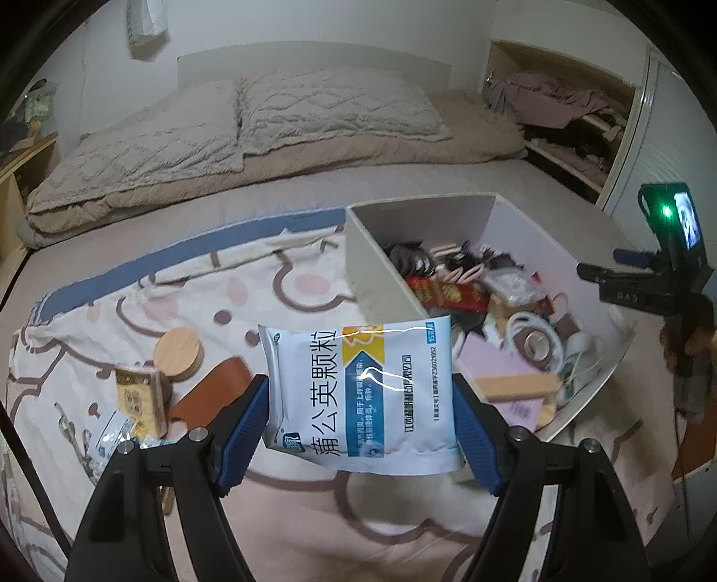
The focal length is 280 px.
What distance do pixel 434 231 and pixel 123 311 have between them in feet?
1.542

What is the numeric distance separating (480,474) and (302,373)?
78 mm

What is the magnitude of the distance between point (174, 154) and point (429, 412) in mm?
749

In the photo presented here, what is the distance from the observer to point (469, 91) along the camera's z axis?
89.4 centimetres

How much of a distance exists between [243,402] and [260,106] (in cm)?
76.4

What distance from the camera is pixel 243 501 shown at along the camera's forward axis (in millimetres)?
184

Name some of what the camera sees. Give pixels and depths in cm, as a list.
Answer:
- white-and-blue medicine sachet (361, 394): 10.3 cm
- patterned blanket (135, 314): 28.8 cm
- wooden lid (178, 354): 25.9 cm
- white box (529, 233): 33.6 cm

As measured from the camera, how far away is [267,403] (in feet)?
0.340

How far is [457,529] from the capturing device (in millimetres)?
181

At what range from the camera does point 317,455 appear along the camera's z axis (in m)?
0.100

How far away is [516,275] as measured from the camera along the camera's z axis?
1.048 ft

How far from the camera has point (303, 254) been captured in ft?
1.244

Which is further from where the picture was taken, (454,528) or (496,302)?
(496,302)

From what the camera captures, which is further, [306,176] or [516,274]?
[306,176]

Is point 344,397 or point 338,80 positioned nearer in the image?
point 344,397

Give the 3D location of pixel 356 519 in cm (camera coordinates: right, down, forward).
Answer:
(-0.2, 18.9, 18.9)

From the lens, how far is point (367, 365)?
0.351 ft

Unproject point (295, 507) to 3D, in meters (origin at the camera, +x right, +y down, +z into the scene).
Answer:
(-0.056, 0.179, 0.190)
